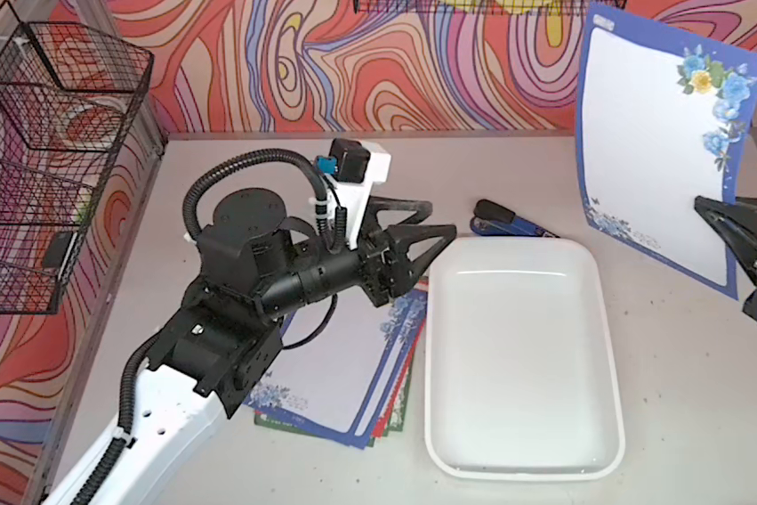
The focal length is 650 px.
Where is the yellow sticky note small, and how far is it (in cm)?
(465, 2), 85.1 cm
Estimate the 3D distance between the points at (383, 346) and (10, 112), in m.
0.57
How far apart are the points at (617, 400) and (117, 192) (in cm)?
89.4
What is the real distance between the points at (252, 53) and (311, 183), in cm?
67.3
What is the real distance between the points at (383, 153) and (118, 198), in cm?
76.8
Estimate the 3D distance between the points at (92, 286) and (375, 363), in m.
0.49
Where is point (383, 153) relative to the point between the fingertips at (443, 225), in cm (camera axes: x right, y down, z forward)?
-5.3, -6.7, -7.9
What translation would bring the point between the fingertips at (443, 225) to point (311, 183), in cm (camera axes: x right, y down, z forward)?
-11.0, -3.9, -10.7
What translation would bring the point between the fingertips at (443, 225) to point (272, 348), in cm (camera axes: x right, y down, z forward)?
-14.3, 9.8, -10.6
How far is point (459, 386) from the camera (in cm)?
90.2
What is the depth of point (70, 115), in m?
0.88
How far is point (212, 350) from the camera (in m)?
0.51
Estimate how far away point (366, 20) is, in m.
1.09
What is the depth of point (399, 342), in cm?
95.3
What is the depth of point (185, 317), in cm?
54.3
